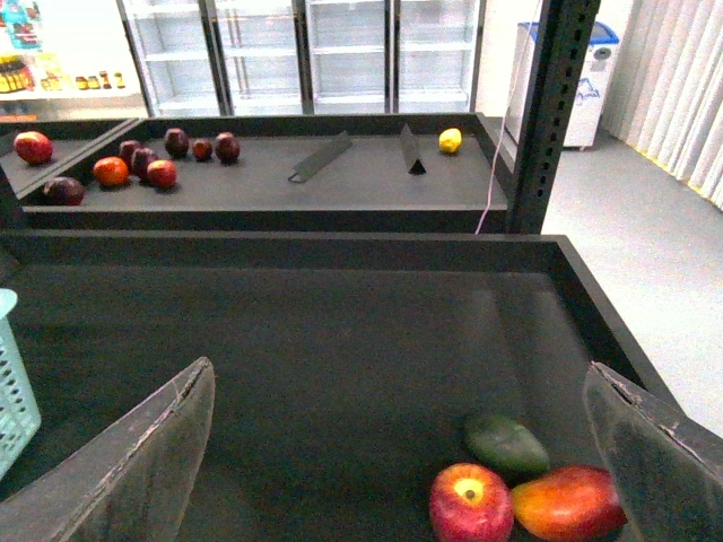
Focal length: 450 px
Along the gripper's own axes, the red-orange mango-like fruit is offset from the fingertips by 19.1 cm right, 33.6 cm down and 18.7 cm forward.
Depth aside, aligning with the apple needs a move of 9.3 cm right and 32.3 cm down.
The gripper's remaining advance to be level with the apple is 17.9 cm.
